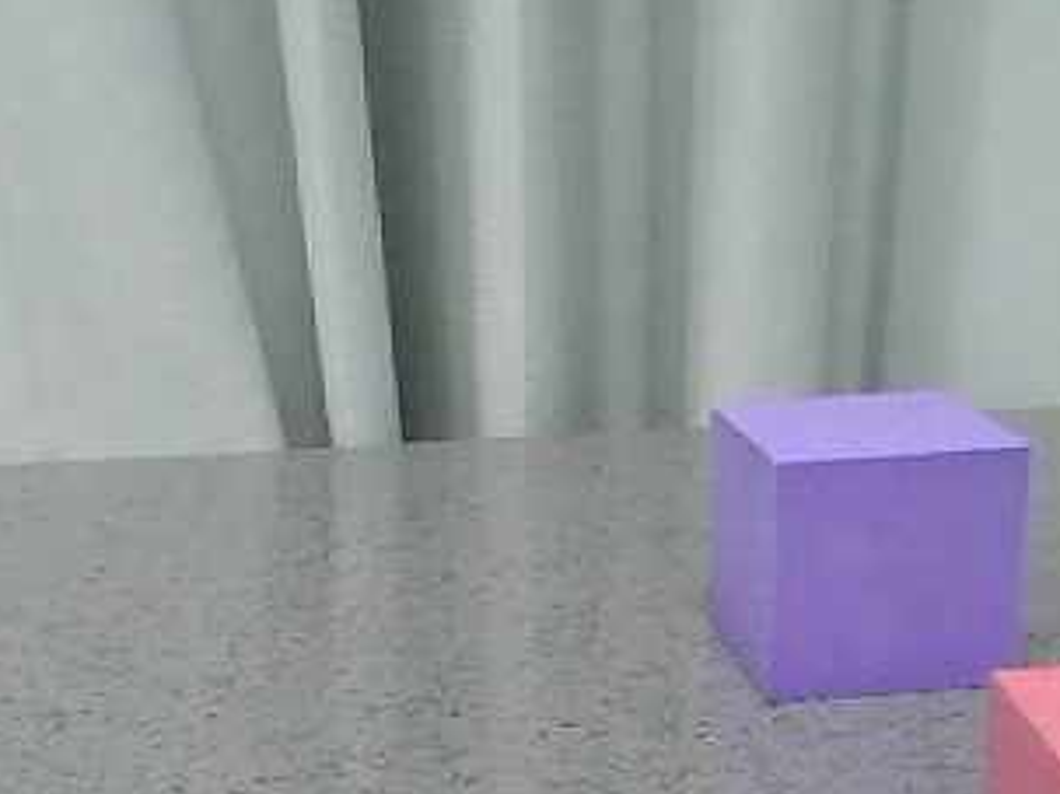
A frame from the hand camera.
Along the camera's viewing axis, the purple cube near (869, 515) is 39.7 centimeters out.
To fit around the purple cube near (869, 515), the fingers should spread 7.6 centimeters.
